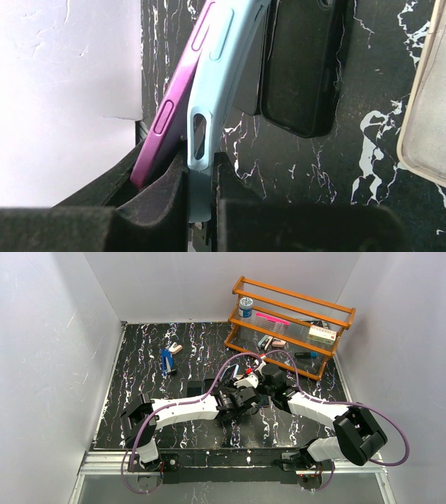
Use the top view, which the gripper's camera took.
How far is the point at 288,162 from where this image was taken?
0.954 ft

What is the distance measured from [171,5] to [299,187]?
0.37 metres

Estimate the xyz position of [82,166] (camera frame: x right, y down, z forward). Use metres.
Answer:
(-0.346, 0.099, 0.712)

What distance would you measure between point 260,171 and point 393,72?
0.18 meters

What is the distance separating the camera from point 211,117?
0.11 metres

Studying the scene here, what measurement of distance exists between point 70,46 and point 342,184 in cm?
60.4

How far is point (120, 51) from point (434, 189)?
644 millimetres

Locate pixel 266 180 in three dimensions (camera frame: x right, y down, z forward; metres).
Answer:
(0.048, 0.060, 0.324)

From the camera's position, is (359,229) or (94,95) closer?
(359,229)

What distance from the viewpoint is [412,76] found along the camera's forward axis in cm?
18.4

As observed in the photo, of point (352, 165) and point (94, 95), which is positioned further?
point (94, 95)

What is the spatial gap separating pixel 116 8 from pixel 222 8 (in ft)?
2.06

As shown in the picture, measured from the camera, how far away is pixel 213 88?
0.349 feet

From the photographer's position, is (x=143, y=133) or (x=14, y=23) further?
(x=143, y=133)

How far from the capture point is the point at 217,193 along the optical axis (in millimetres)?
92

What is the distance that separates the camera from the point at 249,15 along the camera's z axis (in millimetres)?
96

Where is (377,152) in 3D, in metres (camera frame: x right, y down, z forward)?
(0.110, 0.019, 0.210)

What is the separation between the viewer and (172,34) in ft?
1.64

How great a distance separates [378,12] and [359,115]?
0.07 meters

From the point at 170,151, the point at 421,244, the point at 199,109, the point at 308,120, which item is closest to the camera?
the point at 199,109

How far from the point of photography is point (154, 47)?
0.58 m

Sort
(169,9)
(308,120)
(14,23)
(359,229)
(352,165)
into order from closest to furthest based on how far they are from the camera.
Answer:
(359,229) → (352,165) → (308,120) → (169,9) → (14,23)

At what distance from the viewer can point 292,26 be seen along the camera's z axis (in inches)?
10.20
